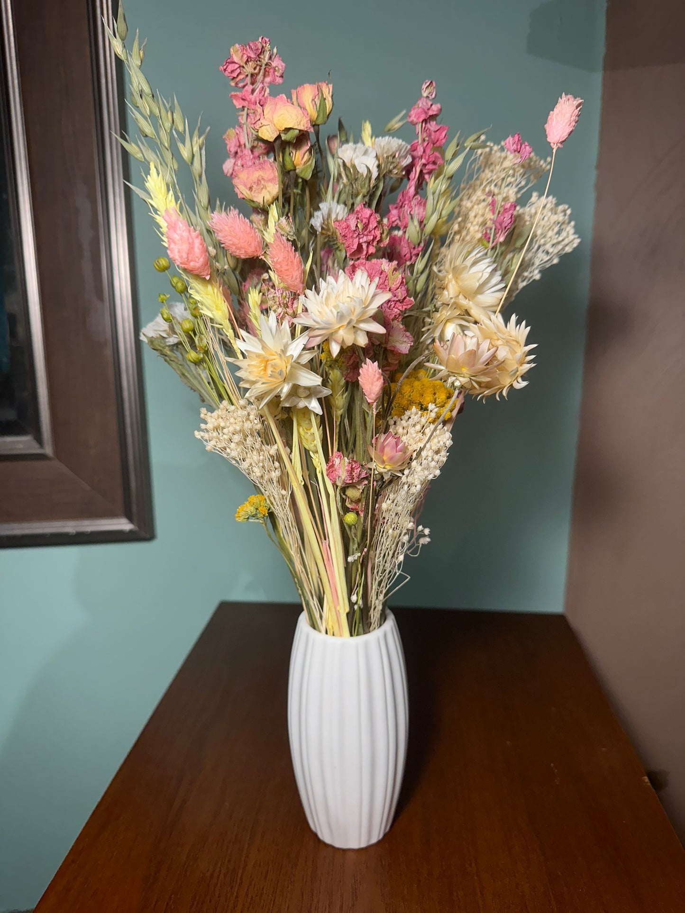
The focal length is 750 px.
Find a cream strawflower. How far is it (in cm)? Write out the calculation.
Position in the image: (278, 367)
Edges: (246, 334), (319, 412)
Size in pixels = sqrt((319 - 246)^2 + (412 - 334)^2) = 107 px
Physical size ≈ 5.7 cm
Depth = focal length * physical size / size in pixels = 750 * 5.7 / 107 = 40.0 cm
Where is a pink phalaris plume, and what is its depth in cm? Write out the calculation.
Position in the image: (186, 246)
Edges: (166, 210), (205, 278)
Size in pixels = sqrt((205 - 166)^2 + (278 - 210)^2) = 78 px
Physical size ≈ 4.2 cm
Depth = focal length * physical size / size in pixels = 750 * 4.2 / 78 = 40.4 cm
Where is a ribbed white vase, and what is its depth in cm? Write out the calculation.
Position in the image: (348, 730)
Edges: (346, 637), (350, 847)
Size in pixels = sqrt((350 - 346)^2 + (847 - 637)^2) = 210 px
Physical size ≈ 13.3 cm
Depth = focal length * physical size / size in pixels = 750 * 13.3 / 210 = 47.5 cm
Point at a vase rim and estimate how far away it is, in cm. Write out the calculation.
Position in the image: (346, 639)
Edges: (298, 623), (394, 620)
Size in pixels = sqrt((394 - 298)^2 + (623 - 620)^2) = 96 px
Physical size ≈ 6.5 cm
Depth = focal length * physical size / size in pixels = 750 * 6.5 / 96 = 50.8 cm
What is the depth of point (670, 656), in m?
0.592
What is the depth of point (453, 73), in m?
0.701
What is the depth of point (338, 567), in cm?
46.9
